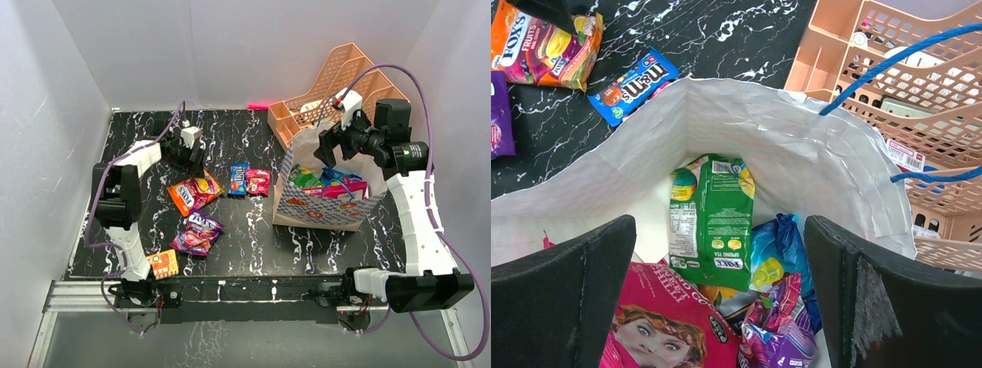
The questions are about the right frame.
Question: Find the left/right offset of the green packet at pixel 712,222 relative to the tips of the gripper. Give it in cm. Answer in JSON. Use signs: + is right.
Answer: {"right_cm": -2.1}

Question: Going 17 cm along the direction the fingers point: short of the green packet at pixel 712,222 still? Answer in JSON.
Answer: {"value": false}

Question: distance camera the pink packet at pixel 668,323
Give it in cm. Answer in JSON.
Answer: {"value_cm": 27.5}

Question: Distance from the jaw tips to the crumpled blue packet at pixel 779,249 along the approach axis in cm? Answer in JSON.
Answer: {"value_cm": 9.1}

